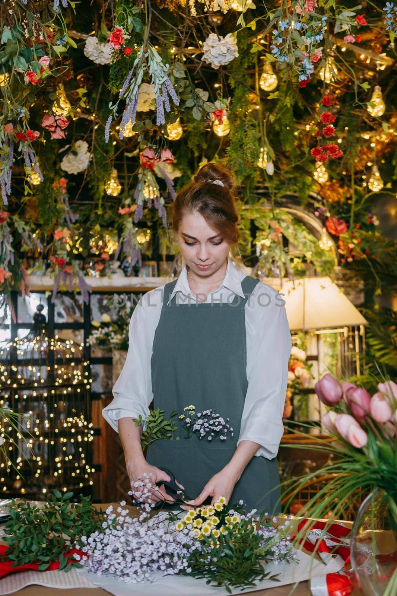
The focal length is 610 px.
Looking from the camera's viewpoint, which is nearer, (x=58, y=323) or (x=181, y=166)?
(x=181, y=166)

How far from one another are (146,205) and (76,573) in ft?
10.8

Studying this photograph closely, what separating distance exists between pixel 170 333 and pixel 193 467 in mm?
411

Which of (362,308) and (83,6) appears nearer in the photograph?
(83,6)

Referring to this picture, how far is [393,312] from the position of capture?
4.36 meters

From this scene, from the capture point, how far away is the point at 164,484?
1.56 meters

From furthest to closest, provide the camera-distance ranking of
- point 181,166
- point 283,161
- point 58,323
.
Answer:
1. point 58,323
2. point 283,161
3. point 181,166

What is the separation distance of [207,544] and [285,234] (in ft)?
11.6

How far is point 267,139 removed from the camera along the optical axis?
139 inches

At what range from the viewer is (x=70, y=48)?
288 cm

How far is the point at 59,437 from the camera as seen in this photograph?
156 inches

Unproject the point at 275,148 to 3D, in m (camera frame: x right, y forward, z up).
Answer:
(0.48, 3.79, 0.94)

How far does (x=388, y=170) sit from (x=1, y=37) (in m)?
3.34

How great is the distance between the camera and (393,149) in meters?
4.38

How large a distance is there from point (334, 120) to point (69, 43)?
127cm

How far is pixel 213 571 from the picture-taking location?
1086 millimetres

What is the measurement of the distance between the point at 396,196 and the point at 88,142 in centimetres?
218

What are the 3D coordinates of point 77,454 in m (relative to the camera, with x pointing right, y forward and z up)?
(-0.81, 4.04, -1.04)

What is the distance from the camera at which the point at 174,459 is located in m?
1.80

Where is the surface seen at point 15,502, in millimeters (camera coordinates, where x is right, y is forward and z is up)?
(-412, 1366, -460)

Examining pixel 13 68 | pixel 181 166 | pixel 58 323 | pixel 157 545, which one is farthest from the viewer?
pixel 58 323

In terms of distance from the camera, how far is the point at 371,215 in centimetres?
467

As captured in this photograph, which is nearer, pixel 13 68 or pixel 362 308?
pixel 13 68
